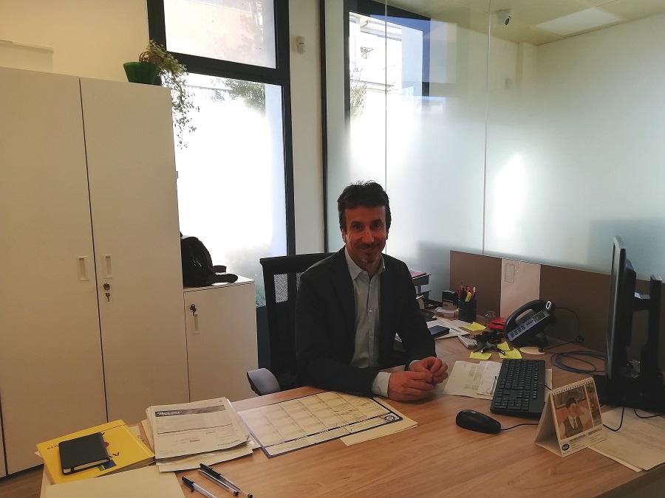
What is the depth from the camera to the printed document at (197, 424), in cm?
133.8
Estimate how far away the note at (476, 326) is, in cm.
225.1
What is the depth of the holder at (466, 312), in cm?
243.0
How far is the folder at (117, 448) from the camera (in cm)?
121.8
